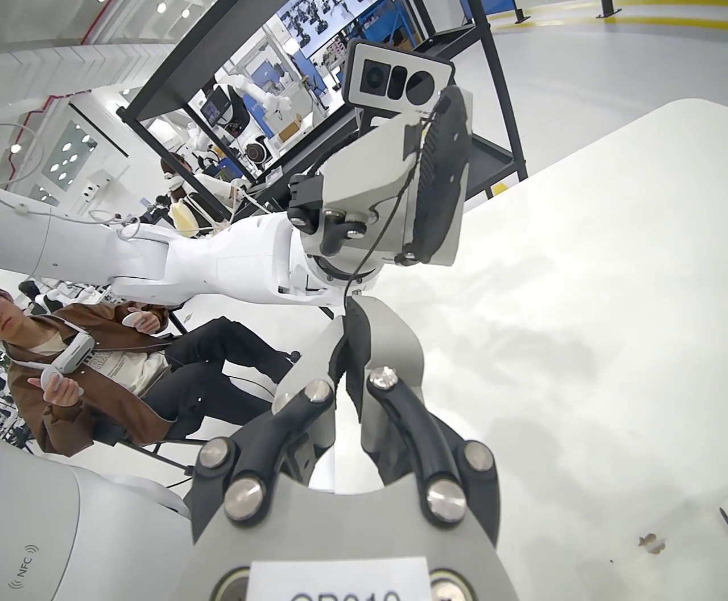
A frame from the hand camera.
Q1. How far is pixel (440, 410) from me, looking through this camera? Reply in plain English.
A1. Estimated at 27.6 cm.

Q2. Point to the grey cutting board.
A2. There isn't a grey cutting board in this view.

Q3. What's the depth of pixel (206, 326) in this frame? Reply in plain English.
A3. Roughly 102.9 cm from the viewpoint.

